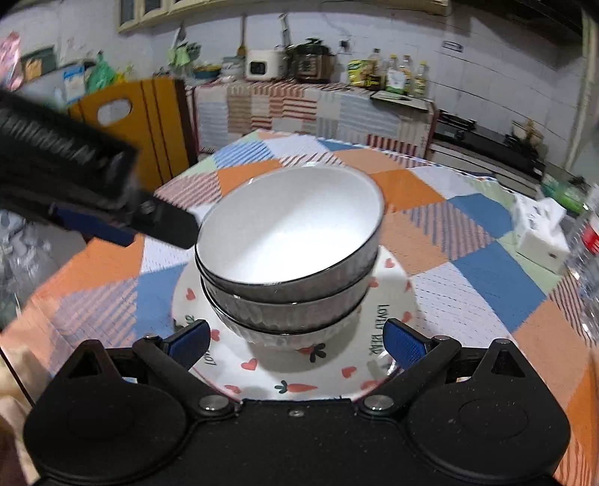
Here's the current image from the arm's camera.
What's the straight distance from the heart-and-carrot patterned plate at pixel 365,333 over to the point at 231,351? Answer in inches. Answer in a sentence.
The distance separating the heart-and-carrot patterned plate at pixel 365,333 and the point at 231,351 is roughly 4.3 in.
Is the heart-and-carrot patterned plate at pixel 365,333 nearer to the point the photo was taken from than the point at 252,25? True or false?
True.
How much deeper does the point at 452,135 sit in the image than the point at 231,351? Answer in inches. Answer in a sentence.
The camera's distance to the point at 452,135 is greater than its distance to the point at 231,351 by 35.6 in.
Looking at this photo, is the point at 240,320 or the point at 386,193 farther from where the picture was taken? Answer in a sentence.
Looking at the point at 240,320 and the point at 386,193, the one further back is the point at 386,193.
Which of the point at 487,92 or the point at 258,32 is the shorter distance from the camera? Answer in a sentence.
Looking at the point at 487,92 and the point at 258,32, what sits nearer the lens is the point at 487,92.
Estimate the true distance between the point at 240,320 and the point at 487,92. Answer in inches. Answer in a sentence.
From the point at 240,320 to the point at 487,92 it is 71.4 in.
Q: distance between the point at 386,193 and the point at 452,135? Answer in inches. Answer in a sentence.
A string stretched from the point at 386,193 to the point at 452,135 would measure 40.7 in.
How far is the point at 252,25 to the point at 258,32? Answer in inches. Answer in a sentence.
Going straight from the point at 252,25 to the point at 258,32 covers 2.9 in.
